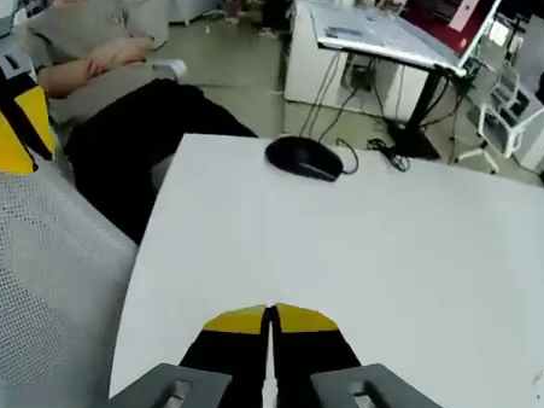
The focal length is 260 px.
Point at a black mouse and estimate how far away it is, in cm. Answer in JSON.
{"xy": [304, 158], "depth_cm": 34.6}
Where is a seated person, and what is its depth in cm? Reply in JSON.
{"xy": [115, 53], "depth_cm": 64.5}
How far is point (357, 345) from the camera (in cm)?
21.1
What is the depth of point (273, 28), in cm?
341.1
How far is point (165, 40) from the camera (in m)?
2.992
